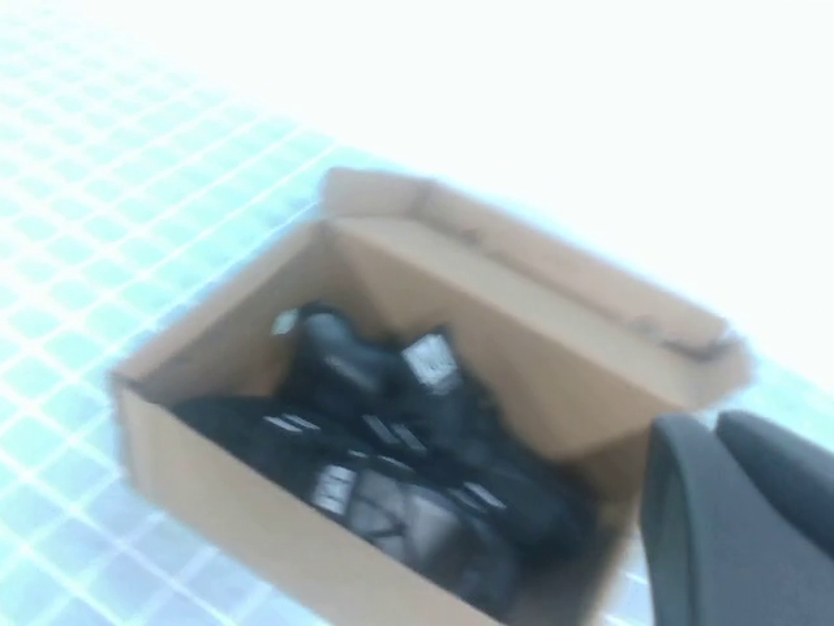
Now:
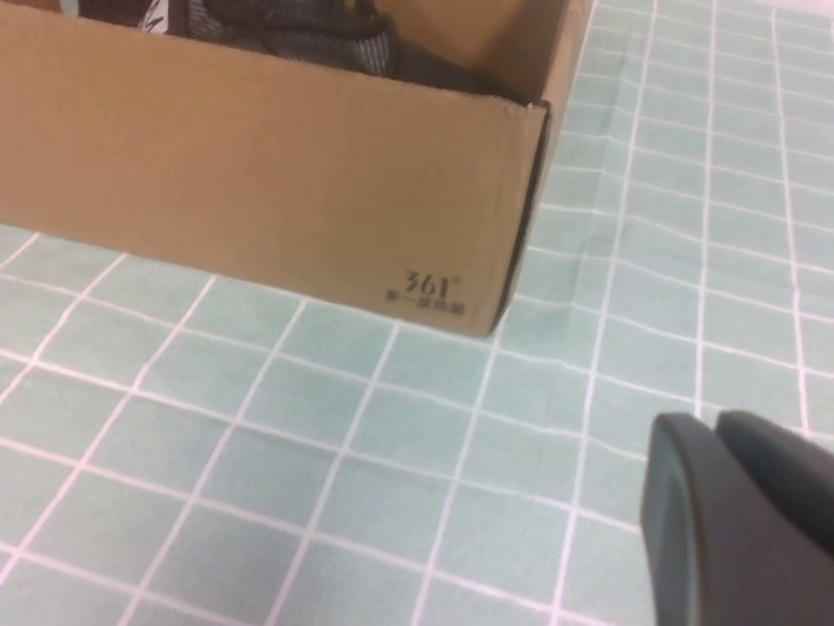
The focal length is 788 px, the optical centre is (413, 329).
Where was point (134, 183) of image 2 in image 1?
[317, 585]
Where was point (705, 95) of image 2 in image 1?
hidden
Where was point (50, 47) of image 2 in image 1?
[287, 510]
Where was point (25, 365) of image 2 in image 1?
out of view
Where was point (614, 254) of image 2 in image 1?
out of view
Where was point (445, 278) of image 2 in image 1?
out of view
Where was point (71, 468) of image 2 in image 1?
out of view
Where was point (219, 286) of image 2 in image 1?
out of view
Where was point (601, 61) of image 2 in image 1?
hidden
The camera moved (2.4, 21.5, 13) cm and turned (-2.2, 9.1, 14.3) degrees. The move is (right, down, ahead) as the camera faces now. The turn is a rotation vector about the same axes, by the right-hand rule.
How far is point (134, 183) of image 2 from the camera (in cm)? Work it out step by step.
Same point in image 1: (317, 585)
Lens distortion: small
With the camera's turn undone = (317, 585) rotated by (2.2, -9.1, -14.3) degrees = (254, 590)
Disparity in y = 590 - 183 = 407 px
Pixels from centre = 590 - 329 = 261 px
Depth = (focal length · move down - pixels from centre · move ahead) / disparity = (788 · 21.5 - 261 · 13) / 407 = (16942 - 3393) / 407 = 13549 / 407 = 33.3 cm
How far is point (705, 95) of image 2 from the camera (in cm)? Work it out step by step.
Same point in image 1: hidden, so can't triangulate
Depth by eye ≈ 54.8 cm
